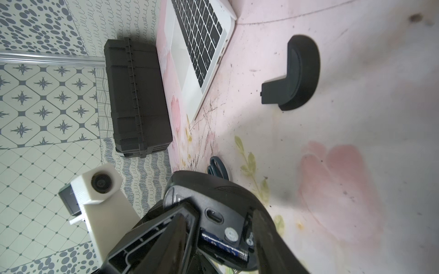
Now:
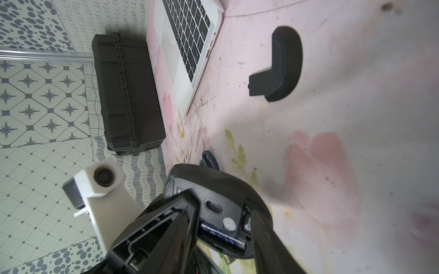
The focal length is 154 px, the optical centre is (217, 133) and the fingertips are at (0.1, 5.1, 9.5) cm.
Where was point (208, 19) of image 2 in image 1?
[220, 27]
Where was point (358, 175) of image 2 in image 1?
[381, 191]
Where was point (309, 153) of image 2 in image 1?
[325, 165]
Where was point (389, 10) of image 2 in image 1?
[418, 21]
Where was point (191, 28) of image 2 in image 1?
[202, 34]
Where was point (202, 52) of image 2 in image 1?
[212, 59]
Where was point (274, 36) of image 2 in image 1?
[289, 45]
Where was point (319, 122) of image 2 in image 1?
[337, 134]
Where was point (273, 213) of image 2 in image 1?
[284, 225]
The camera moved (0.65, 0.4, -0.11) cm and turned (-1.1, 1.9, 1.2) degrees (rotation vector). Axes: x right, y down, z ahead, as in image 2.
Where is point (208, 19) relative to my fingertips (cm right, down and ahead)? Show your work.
In image 1: (220, 27)
Lens distortion: small
Corrected for the turn = (220, 27) rotated by (1.1, -1.9, -1.2) degrees = (213, 23)
Shift in x = 213 - 208 = 5 px, too small to triangulate
Depth by eye ≈ 19.7 cm
Right of the camera ≈ -1.1 cm
Down from the camera ≈ -13.6 cm
Offset = (right, down, depth) - fingertips = (-1.1, -13.6, 19.7) - (0.1, 5.1, 9.5) = (-1.2, -18.7, 10.2) cm
Between the fingers? no
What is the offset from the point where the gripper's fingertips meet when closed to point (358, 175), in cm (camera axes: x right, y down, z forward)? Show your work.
In image 1: (381, 191)
Lens distortion: small
Corrected for the turn = (381, 191) rotated by (1.1, -1.9, -1.2) degrees = (371, 183)
Shift in x = 371 - 358 = 13 px
Pixels from centre = 371 - 217 = 154 px
Depth = (focal length * move right - pixels from centre * move ahead) / shift = (154 * 0.65 - 154 * (-0.11)) / 13 = (100.1 - (-16.94)) / 13 = 117.04 / 13 = 9.0 cm
Right of the camera ≈ 8.3 cm
Down from the camera ≈ 2.3 cm
Offset = (right, down, depth) - fingertips = (8.3, 2.3, 9.0) - (0.1, 5.1, 9.5) = (8.2, -2.8, -0.5) cm
Between the fingers? no
